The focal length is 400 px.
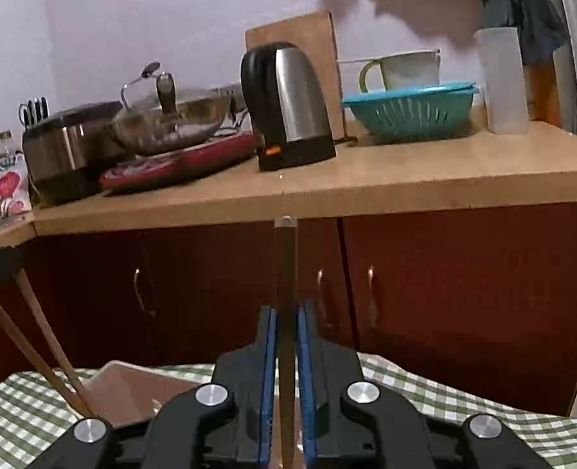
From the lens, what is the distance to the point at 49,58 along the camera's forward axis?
1.340 metres

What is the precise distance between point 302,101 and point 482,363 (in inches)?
20.62

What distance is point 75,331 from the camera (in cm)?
88.0

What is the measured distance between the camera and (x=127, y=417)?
26.3 centimetres

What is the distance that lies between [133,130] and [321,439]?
867 millimetres

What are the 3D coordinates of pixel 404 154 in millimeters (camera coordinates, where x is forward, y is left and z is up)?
(631, -194, 133)

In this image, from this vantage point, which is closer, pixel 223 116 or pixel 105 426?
pixel 105 426

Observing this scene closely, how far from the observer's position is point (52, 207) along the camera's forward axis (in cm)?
90.0

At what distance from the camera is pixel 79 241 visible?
29.31 inches

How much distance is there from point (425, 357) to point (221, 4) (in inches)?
42.19

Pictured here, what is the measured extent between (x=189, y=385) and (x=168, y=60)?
1172mm

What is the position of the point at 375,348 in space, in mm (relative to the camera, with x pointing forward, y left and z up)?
(572, -132, -174)

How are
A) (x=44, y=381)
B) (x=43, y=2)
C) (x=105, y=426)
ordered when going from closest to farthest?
(x=105, y=426) → (x=44, y=381) → (x=43, y=2)

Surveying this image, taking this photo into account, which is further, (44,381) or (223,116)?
(223,116)

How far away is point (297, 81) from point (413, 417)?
0.660m

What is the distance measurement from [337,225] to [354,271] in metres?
0.069

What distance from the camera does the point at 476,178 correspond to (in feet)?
1.369

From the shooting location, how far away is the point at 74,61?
4.273ft

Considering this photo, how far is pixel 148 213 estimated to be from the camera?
623 millimetres

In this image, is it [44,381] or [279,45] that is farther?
[279,45]

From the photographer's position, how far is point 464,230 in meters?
0.459

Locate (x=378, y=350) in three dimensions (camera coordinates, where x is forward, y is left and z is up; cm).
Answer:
(57.0, -13.6, -17.6)

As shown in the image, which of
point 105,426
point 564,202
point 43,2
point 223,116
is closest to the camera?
point 105,426
